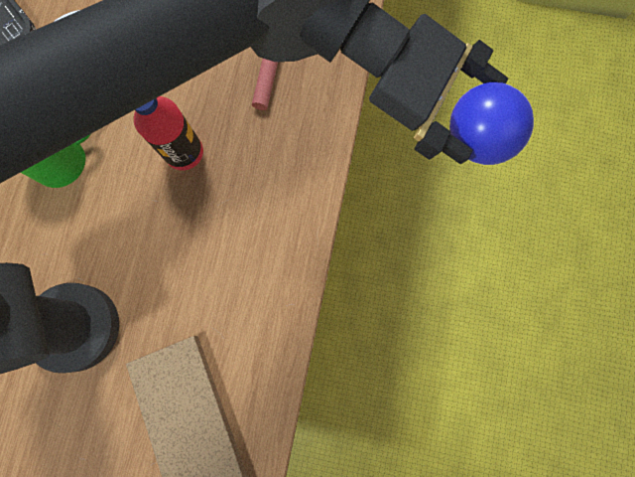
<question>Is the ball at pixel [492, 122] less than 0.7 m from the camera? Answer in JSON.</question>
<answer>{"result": true}</answer>
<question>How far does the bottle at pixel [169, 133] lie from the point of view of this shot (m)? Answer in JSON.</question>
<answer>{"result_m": 0.663}</answer>
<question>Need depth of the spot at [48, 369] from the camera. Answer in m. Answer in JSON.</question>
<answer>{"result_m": 0.695}</answer>
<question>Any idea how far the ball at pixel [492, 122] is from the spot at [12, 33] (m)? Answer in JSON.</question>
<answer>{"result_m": 0.798}</answer>
